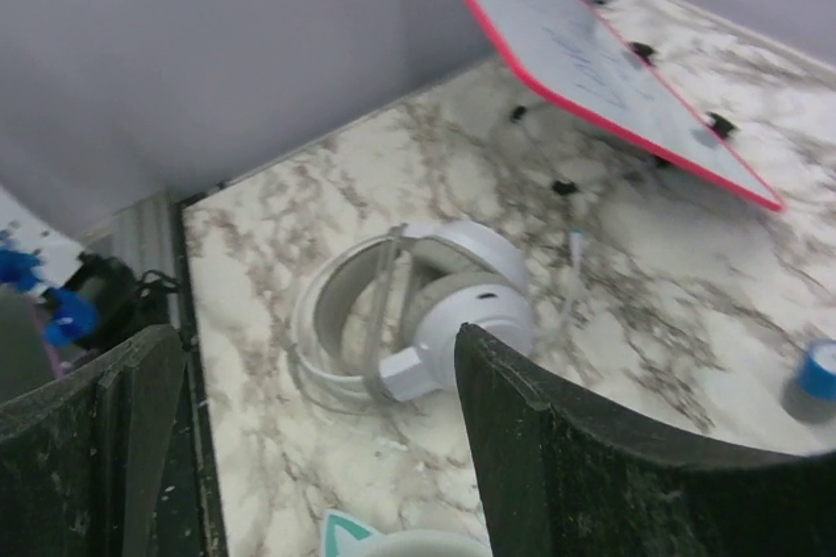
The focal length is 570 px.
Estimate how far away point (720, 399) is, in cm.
41.6
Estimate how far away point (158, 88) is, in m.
0.75
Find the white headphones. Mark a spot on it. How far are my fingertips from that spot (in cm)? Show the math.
Where the fingertips would meet: pixel (316, 335), depth: about 14.9 cm
White headphones: pixel (466, 289), depth: about 43.6 cm
Ahead = object depth - fingertip depth = 43.6 - 14.9 = 28.7 cm
Right of the fingertips: about 10.5 cm
Down from the fingertips: about 0.1 cm
Total distance = sqrt(ahead^2 + right^2 + down^2) = sqrt(28.7^2 + 10.5^2 + 0.1^2) = 30.6 cm
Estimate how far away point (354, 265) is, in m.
0.57
